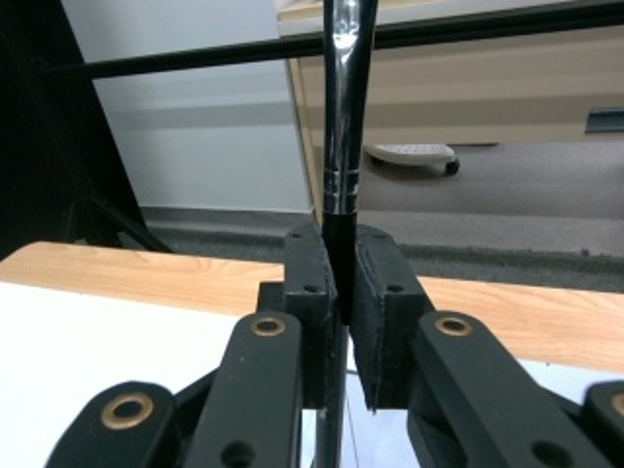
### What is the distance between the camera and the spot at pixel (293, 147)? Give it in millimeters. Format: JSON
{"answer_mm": 1414}

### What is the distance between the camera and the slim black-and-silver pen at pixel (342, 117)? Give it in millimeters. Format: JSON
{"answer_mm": 83}

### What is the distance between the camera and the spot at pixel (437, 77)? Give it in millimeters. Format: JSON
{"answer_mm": 1201}

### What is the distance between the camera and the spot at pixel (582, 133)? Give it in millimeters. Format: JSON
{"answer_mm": 1167}

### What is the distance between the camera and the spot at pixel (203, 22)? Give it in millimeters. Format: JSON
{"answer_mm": 1201}

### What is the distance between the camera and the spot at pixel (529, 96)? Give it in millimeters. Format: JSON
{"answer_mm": 1162}

